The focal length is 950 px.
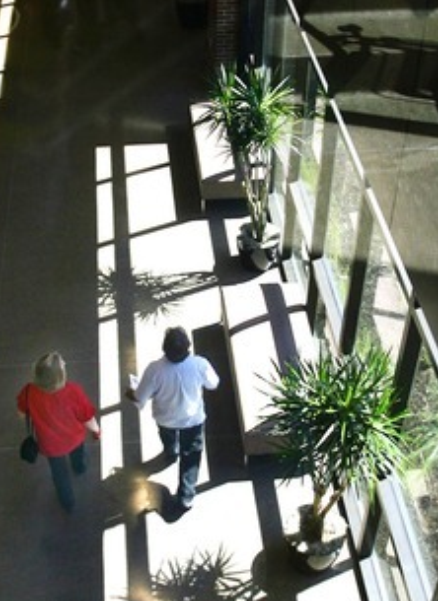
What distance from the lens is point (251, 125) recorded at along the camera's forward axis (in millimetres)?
8492

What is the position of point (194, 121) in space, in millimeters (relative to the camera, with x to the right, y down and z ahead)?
(-281, -1956, 10566)

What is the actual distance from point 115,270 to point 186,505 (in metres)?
3.03

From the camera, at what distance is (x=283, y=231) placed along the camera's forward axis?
9.00 meters

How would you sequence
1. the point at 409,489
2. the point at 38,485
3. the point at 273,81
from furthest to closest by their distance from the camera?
the point at 273,81 > the point at 38,485 > the point at 409,489

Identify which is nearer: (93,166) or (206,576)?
(206,576)

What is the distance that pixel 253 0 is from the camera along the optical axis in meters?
10.7

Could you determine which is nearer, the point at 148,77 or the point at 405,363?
the point at 405,363

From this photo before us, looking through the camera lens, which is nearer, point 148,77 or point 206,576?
point 206,576

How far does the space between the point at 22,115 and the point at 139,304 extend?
4.23 m

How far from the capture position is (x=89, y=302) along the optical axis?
845cm

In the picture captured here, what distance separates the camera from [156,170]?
1045cm

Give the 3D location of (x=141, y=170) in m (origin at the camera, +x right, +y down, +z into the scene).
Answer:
(-0.86, -1.41, 10.45)

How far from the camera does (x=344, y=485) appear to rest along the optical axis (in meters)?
5.58

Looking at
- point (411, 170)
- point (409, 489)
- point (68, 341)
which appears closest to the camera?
point (411, 170)

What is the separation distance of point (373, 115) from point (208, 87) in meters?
7.05

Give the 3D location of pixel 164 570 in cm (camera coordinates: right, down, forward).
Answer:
(-36, 178, 608)

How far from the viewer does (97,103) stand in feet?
38.7

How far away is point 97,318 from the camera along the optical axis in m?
8.25

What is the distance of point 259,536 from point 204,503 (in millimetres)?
472

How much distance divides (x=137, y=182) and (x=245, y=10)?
2556 mm

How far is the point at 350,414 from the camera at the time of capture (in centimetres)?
528

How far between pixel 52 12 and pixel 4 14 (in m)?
0.71
